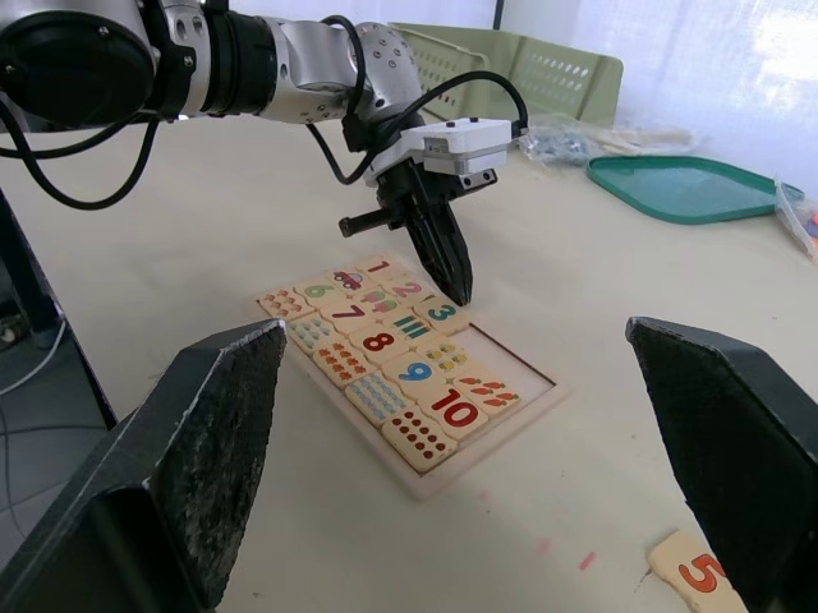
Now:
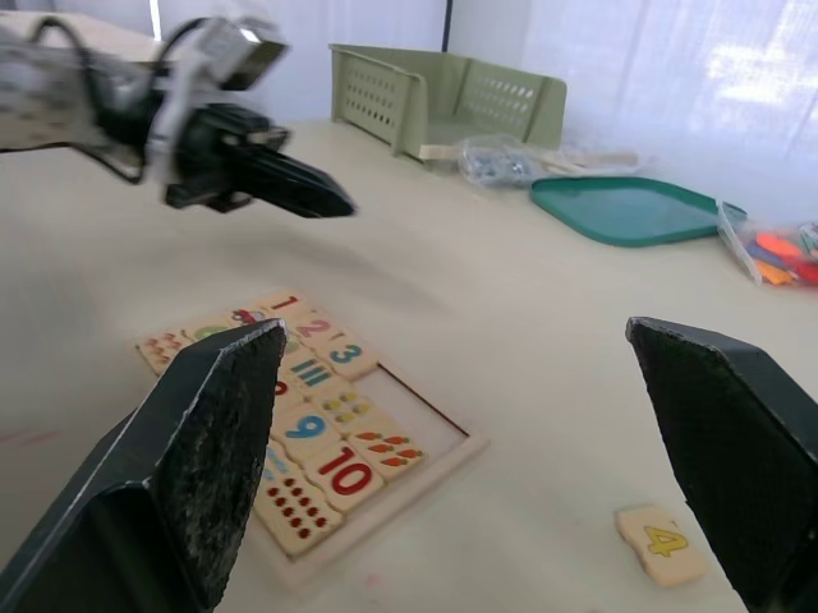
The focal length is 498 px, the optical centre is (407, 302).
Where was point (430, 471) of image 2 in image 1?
[524, 412]
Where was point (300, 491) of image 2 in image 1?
[419, 422]
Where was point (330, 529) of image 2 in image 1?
[448, 452]
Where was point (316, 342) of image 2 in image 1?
[411, 302]
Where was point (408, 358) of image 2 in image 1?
[493, 318]
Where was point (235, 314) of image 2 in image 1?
[337, 276]
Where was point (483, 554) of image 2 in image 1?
[578, 478]
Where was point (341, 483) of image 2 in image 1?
[452, 417]
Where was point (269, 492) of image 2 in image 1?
[393, 421]
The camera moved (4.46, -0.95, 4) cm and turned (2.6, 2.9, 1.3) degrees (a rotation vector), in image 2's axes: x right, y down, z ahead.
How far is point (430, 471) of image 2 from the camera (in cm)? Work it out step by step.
In image 1: (524, 412)
Lens distortion: small
Without the rotation = (524, 412) rotated by (-2.6, -2.9, -1.3) degrees = (502, 432)
Parallax in x = 502 - 430 = 72 px
Pixels from centre = 502 - 407 = 95 px
Depth = (focal length * move right - pixels from centre * move ahead) / parallax = (498 * 4.46 - 95 * 4) / 72 = (2221.08 - 380) / 72 = 1841.08 / 72 = 25.6 cm
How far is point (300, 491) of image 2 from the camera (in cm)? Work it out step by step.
In image 1: (419, 422)
Lens distortion: small
Without the rotation = (419, 422) rotated by (-2.6, -2.9, -1.3) degrees = (397, 446)
Parallax in x = 397 - 300 = 97 px
Pixels from centre = 397 - 407 = -10 px
Depth = (focal length * move right - pixels from centre * move ahead) / parallax = (498 * 4.46 - (-10) * 4) / 97 = (2221.08 - (-40)) / 97 = 2261.08 / 97 = 23.3 cm
